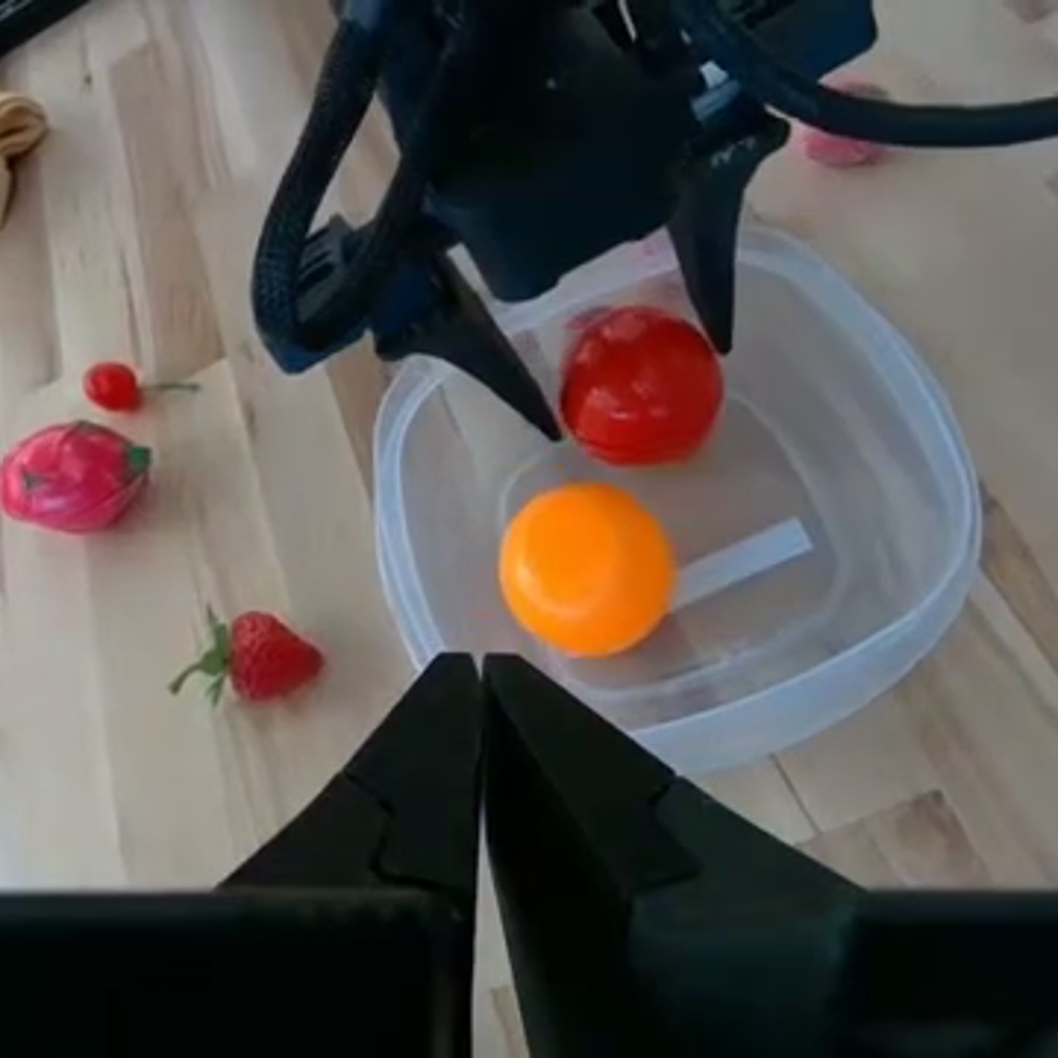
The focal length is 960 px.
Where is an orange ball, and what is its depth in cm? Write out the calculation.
Position in the image: (586, 565)
Edge pixels: (501, 570), (677, 570)
Apparent size = 677 - 501 = 176 px
Real size ≈ 5.3 cm
Depth = focal length · real size / apparent size = 960 · 5.3 / 176 = 28.9 cm
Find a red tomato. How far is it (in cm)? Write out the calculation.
Position in the image: (642, 383)
Edge pixels: (562, 384), (721, 384)
Apparent size = 721 - 562 = 159 px
Real size ≈ 5.1 cm
Depth = focal length · real size / apparent size = 960 · 5.1 / 159 = 30.8 cm
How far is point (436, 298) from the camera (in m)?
0.267
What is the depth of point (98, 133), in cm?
56.7
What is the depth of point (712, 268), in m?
0.280
